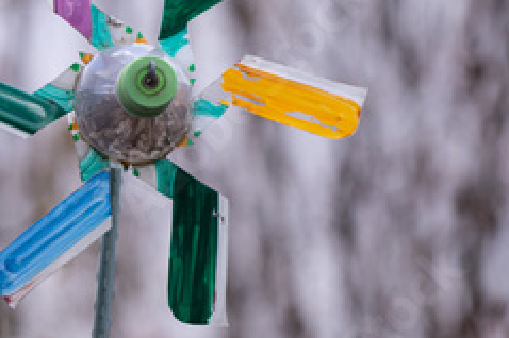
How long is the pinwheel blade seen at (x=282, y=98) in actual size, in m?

0.098 metres or so.

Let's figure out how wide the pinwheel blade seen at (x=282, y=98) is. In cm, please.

Maybe 3.4 centimetres.

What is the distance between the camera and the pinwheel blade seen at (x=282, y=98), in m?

I'd say 0.838 metres.

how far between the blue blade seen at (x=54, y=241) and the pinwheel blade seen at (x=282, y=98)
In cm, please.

Around 16.3 centimetres, point to point.

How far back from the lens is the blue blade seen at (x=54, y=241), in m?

Estimated at 0.799 metres.

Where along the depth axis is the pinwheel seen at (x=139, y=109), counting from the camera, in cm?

Looks like 77.9 centimetres.

